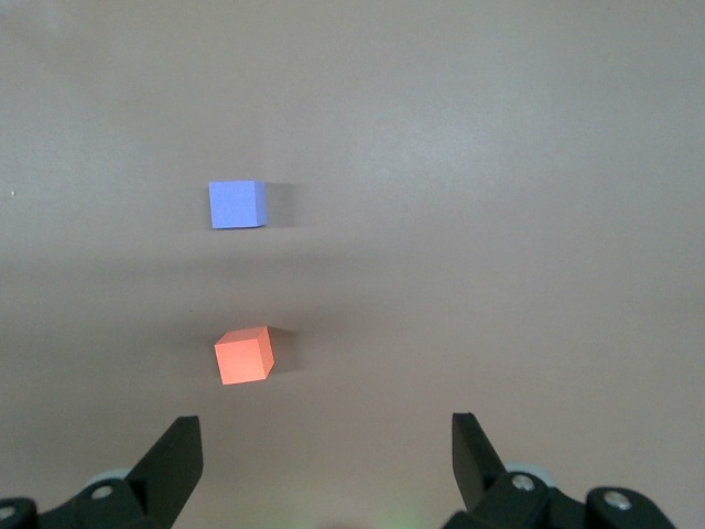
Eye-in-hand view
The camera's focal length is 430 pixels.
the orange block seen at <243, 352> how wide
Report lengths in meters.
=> 0.077 m
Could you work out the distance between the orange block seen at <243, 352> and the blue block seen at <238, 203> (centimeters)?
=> 20.4 cm
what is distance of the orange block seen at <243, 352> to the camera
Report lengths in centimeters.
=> 59.1 cm
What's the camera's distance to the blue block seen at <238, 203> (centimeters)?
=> 55.5 cm
